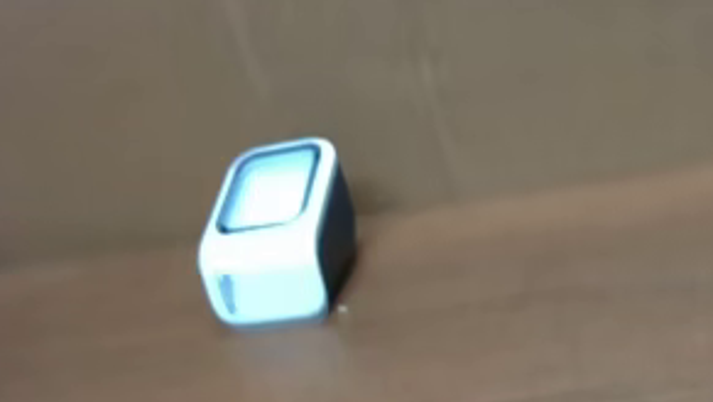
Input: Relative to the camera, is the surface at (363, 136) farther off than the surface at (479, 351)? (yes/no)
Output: Yes
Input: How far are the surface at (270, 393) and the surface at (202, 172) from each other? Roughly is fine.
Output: The distance is about 29 centimeters.
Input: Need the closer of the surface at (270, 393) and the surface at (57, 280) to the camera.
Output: The closer one is the surface at (270, 393).
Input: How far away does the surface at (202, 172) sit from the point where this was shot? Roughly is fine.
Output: I'd say 73 centimeters.
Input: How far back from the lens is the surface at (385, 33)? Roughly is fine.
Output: Roughly 62 centimeters.
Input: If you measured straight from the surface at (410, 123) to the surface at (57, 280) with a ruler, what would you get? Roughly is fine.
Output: Somewhere around 38 centimeters.
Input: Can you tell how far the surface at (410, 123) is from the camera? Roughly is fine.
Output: Its depth is about 65 centimeters.
